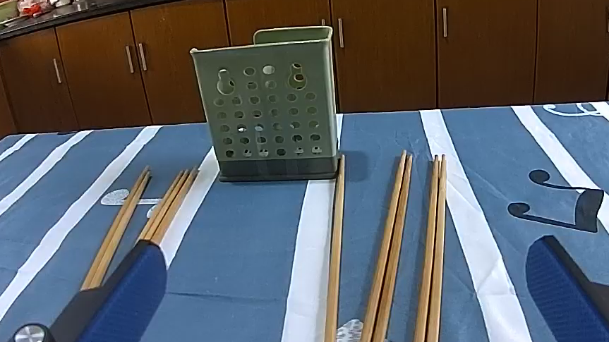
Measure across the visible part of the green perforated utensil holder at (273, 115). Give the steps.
True size ~ 13.1 cm
Edges: (204, 111), (336, 102)
Size in pixels = sqrt((336 - 204)**2 + (111 - 102)**2) = 132 px
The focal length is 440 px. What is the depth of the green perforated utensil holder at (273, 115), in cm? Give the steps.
Depth = focal length * true size / size in pixels = 440 * 13.1 / 132 = 43.7 cm
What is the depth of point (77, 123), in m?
1.610
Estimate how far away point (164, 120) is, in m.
1.630
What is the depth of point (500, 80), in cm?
163.3
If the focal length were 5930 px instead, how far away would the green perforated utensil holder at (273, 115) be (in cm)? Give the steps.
Depth = focal length * true size / size in pixels = 5930 * 13.1 / 132 = 588.5 cm
